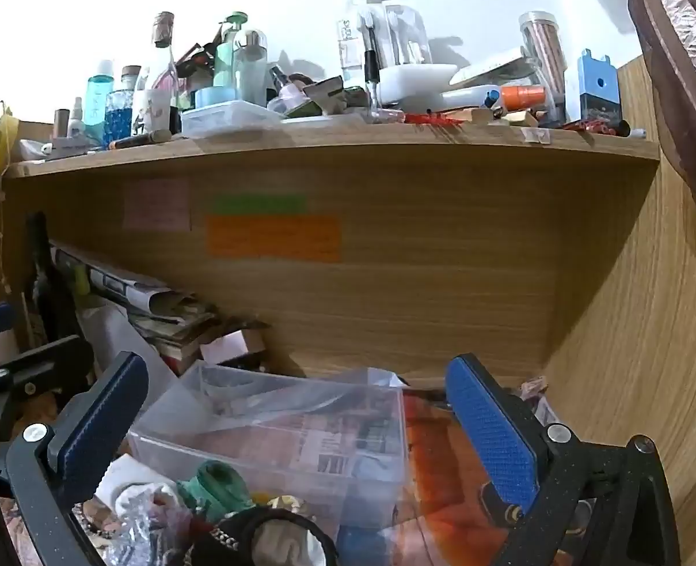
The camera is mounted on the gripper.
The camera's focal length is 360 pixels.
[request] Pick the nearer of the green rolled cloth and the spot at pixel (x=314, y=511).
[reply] The green rolled cloth, I think.
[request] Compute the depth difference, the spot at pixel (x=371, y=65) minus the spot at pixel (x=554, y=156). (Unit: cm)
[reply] by 10.3 cm
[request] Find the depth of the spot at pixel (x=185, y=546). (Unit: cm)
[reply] Around 18.0 cm.
